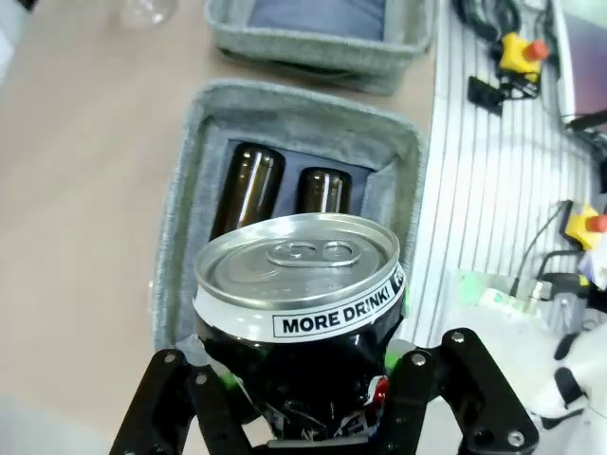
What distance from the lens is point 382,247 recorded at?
12.3cm

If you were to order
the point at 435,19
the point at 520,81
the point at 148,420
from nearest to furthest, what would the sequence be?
the point at 148,420, the point at 435,19, the point at 520,81

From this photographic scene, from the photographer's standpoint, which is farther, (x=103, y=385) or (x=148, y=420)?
(x=103, y=385)

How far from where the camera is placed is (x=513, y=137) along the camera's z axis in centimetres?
56.0

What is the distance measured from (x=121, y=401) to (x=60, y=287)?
16.0 centimetres

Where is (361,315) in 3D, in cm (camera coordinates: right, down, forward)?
(1.8, 2.5, 10.1)

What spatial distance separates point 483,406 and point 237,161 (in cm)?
28.5

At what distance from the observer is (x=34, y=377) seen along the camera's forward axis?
334 mm

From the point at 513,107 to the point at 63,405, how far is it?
91.0 cm

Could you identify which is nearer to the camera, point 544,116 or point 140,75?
point 140,75

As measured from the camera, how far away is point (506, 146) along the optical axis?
0.558 metres

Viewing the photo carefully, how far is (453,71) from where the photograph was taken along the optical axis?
0.541 meters

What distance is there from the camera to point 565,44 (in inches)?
20.58

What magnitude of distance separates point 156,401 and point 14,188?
0.418m

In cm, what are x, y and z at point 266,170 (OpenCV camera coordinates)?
(-3.4, -5.8, 31.3)

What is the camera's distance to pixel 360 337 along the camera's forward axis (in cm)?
10.0

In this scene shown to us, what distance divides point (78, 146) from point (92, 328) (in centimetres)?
21.8

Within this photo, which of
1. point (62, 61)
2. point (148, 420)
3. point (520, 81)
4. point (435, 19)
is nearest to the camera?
point (148, 420)

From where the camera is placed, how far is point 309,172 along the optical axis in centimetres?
33.0

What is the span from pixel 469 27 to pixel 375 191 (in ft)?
1.560

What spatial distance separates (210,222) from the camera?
0.353m

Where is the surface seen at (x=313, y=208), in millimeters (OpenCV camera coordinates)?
(10, -24, 329)
